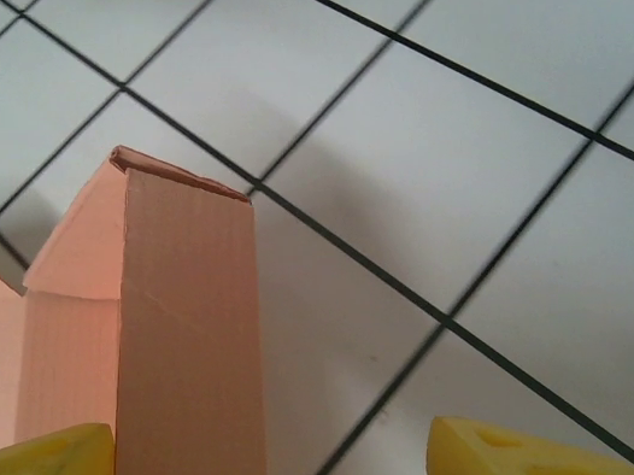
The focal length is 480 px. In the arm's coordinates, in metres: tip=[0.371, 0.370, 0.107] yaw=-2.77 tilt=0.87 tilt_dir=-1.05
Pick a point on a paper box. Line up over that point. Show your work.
Paper box: pixel (158, 362)
Spot straight below the gripper: (274, 447)
Offset right in the picture ~ -0.020 m
Offset up in the picture ~ 0.017 m
Picture right, in the arm's axes = (cos(yaw), sin(yaw)) = (cos(-2.77), sin(-2.77)) = (-0.932, -0.363)
Picture up, in the arm's axes = (-sin(yaw), cos(yaw)) = (0.363, -0.932)
Move = offset right * picture right + offset up * picture up = -0.020 * (-0.932, -0.363) + 0.017 * (0.363, -0.932) = (0.025, -0.009) m
Goal = tip + move = (0.371, 0.370) + (0.025, -0.009) = (0.396, 0.361) m
Distance to move = sqrt(0.025**2 + (-0.009)**2) = 0.027 m
Already lined up (within 0.02 m)? 0.027 >= 0.02, so no
